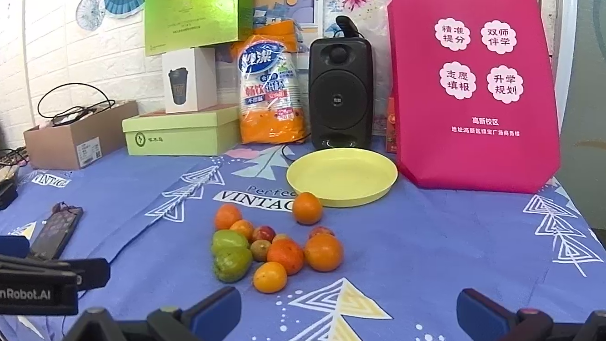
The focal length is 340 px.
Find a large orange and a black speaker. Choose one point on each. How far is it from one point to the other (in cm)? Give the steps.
Large orange: at (324, 251), depth ~ 36.7 cm
Black speaker: at (339, 62), depth ~ 60.4 cm
Difference in the image plane ~ 32.4 cm
Depth difference = 60.4 - 36.7 = 23.7 cm
Total distance = sqrt(difference in the image plane**2 + depth difference**2) = sqrt(32.4**2 + 23.7**2) = 40.1 cm
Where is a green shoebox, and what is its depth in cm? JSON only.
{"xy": [198, 5], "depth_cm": 60.0}
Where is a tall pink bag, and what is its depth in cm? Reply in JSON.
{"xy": [473, 81], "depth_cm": 54.0}
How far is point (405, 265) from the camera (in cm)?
38.7
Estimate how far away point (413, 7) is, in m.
0.55
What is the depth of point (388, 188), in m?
0.52
